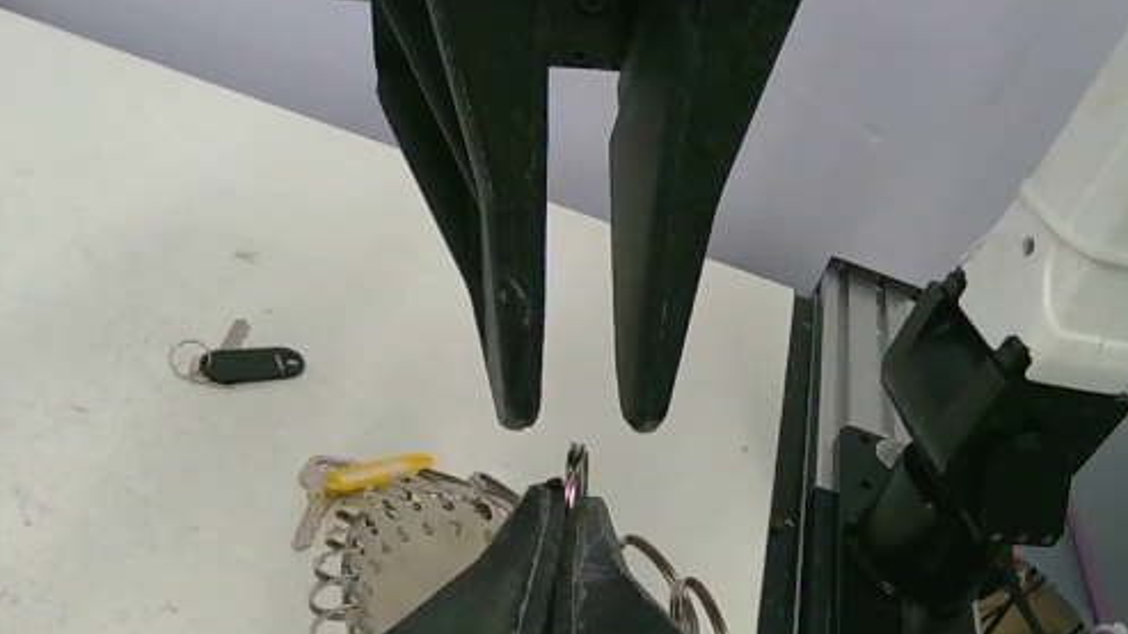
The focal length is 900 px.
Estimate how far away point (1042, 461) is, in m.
0.340
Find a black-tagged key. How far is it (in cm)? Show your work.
Position in the image: (223, 365)
Edge pixels: (197, 367), (303, 367)
Size in pixels = 303 - 197 = 106 px
Real size ~ 4.8 cm
Depth = focal length * real size / size in pixels = 900 * 4.8 / 106 = 40.8 cm
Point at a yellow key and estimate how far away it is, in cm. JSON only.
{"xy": [376, 472], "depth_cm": 39.0}
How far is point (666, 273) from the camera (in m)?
0.143
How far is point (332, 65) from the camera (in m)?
0.676
